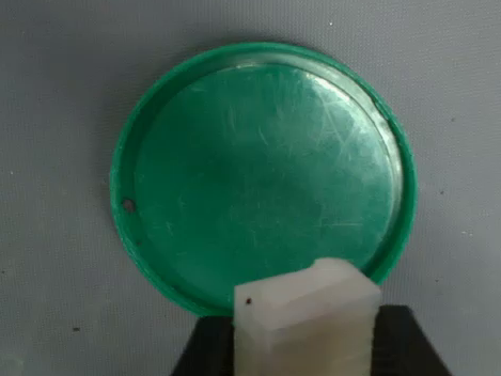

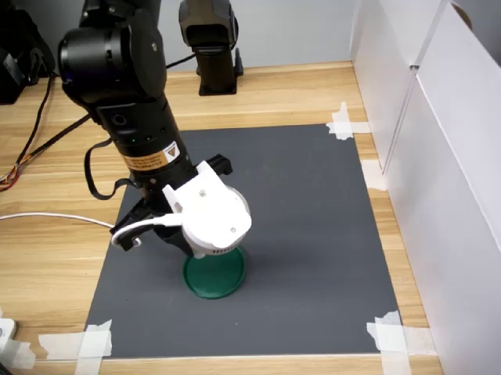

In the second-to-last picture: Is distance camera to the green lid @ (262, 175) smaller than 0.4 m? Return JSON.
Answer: {"estimate": true}
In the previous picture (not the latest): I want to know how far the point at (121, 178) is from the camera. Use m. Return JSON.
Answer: {"estimate_m": 0.190}
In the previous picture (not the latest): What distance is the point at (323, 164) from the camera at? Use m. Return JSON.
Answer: {"estimate_m": 0.187}
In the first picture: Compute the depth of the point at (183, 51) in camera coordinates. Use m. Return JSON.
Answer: {"estimate_m": 0.181}
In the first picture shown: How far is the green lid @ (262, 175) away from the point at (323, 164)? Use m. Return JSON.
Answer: {"estimate_m": 0.018}
